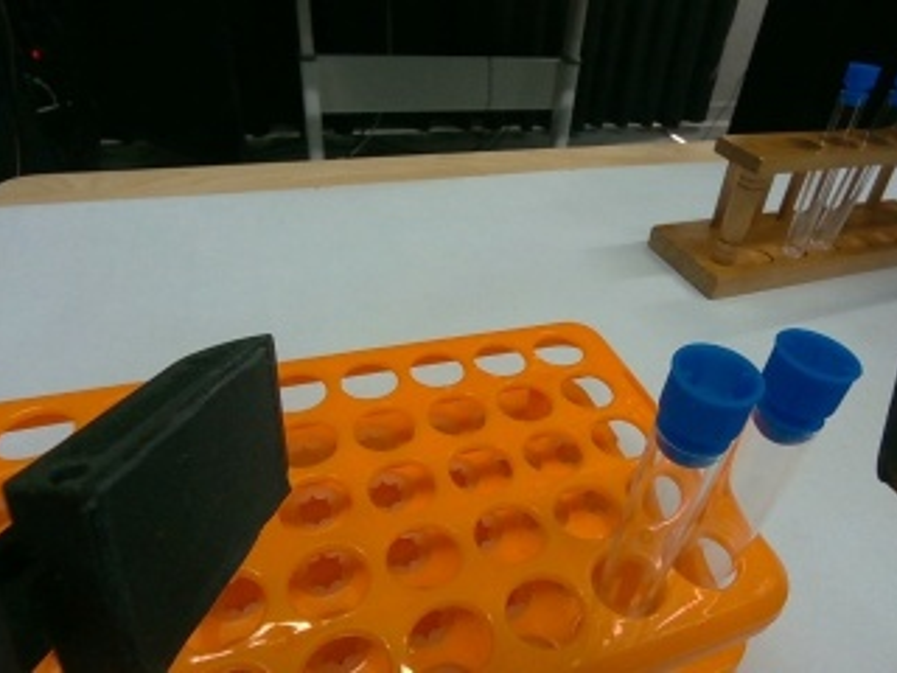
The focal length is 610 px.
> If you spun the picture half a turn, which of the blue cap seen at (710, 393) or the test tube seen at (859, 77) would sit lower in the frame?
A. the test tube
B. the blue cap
A
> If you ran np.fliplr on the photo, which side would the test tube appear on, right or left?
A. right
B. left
B
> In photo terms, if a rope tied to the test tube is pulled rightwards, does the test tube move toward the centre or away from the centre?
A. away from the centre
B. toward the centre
A
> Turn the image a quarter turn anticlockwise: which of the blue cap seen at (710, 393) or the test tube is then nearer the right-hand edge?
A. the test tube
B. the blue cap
B
